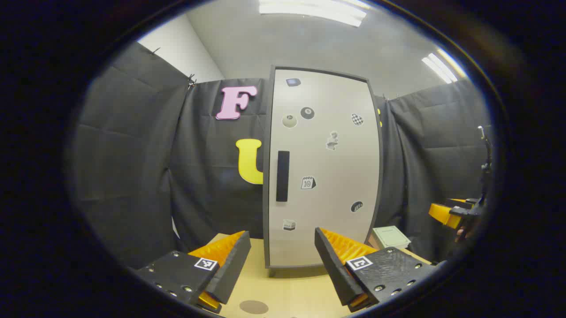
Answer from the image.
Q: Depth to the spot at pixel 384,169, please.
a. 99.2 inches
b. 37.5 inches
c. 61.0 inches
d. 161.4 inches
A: b. 37.5 inches
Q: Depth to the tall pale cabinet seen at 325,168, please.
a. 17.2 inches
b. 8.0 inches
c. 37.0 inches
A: a. 17.2 inches
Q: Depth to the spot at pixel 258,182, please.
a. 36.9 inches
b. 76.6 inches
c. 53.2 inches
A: a. 36.9 inches
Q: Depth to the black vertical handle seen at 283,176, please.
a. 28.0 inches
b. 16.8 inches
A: b. 16.8 inches
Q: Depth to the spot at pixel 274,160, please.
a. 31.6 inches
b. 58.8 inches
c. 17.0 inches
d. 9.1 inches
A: c. 17.0 inches
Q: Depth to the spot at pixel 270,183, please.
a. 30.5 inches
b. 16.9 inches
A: b. 16.9 inches
